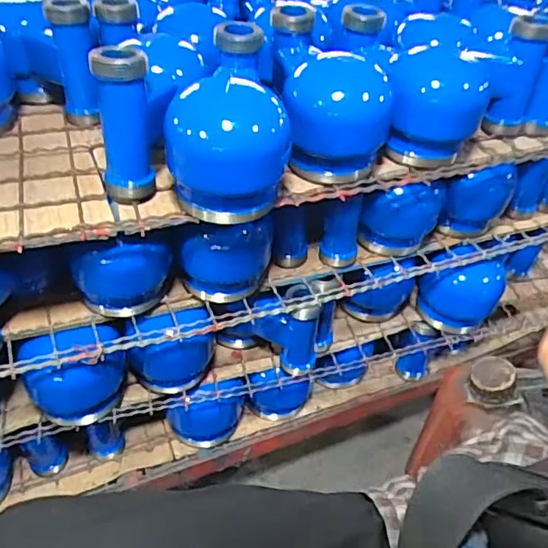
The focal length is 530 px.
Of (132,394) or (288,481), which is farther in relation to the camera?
(288,481)

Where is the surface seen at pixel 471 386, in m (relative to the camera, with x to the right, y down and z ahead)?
(0.212, 0.120, 0.569)

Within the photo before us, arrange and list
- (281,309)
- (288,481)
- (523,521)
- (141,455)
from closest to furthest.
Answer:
(523,521) → (281,309) → (141,455) → (288,481)

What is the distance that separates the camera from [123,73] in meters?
0.372

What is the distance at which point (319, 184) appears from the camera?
479 millimetres

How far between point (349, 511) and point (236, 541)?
83 mm

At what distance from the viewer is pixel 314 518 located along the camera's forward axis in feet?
1.038

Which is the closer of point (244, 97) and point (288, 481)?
point (244, 97)

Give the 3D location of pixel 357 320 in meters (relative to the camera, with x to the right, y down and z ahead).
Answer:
(0.106, 0.059, 0.675)

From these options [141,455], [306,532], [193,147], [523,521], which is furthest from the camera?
[141,455]

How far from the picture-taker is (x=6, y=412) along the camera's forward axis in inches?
21.60

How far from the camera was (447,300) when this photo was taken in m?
0.631

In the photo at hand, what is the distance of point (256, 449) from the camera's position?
0.647 m

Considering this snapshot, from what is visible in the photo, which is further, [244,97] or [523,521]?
[244,97]

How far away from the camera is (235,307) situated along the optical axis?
52.8 centimetres

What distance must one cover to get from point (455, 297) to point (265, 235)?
266 millimetres

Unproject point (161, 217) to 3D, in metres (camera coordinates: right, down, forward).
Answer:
(-0.090, -0.045, 0.426)

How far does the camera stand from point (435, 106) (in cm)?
47.2

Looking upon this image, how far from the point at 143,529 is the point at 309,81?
35.6 cm

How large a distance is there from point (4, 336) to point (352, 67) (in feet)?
1.268

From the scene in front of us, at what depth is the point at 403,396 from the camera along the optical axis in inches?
28.25

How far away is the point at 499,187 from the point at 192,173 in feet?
1.183

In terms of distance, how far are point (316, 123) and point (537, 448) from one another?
0.285 metres
